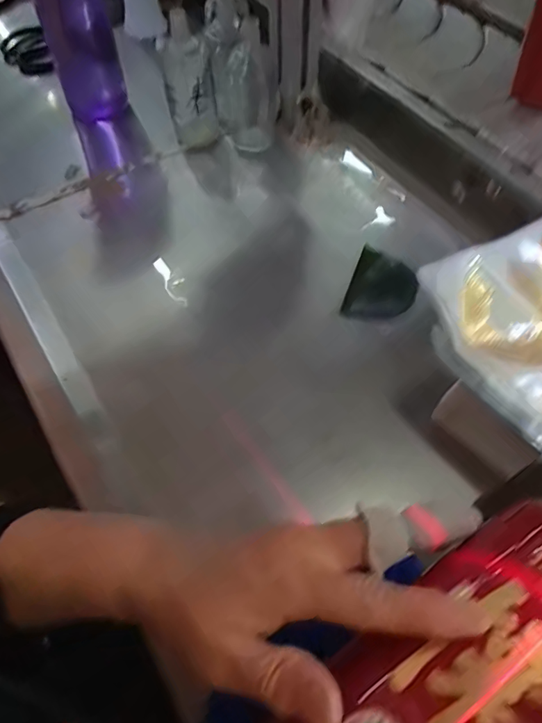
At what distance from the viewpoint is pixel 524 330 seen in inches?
13.83

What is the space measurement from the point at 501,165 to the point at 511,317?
0.724ft

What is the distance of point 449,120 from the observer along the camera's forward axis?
52.2cm

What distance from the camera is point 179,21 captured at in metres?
0.469

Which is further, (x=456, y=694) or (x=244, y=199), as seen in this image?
(x=244, y=199)

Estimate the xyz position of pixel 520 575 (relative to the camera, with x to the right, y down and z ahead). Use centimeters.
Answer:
(10.2, 8.7, 20.1)

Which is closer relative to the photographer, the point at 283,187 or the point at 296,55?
the point at 296,55

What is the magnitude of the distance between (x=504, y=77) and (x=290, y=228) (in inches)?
12.37

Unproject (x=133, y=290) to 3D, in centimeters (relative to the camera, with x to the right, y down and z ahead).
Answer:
(-19.6, -10.1, 69.7)

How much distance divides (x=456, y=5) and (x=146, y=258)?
1.759 ft

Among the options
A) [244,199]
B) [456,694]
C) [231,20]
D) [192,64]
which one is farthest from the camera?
[244,199]

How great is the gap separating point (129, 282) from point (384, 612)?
1.915 ft

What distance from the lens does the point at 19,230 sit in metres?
0.520

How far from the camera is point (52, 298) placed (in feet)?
2.126

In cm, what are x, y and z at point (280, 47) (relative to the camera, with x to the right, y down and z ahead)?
(1.0, -32.9, 51.6)

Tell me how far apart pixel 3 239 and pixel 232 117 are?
0.282 m

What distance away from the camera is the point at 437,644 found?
19.4 cm

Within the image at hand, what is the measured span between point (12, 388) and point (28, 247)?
16.94 inches

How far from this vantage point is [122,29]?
663 millimetres

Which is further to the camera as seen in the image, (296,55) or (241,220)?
(241,220)

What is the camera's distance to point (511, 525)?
229 millimetres

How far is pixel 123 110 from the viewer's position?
57.3 centimetres

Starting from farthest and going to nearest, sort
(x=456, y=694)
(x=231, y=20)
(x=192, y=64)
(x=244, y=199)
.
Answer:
(x=244, y=199) > (x=231, y=20) > (x=192, y=64) > (x=456, y=694)
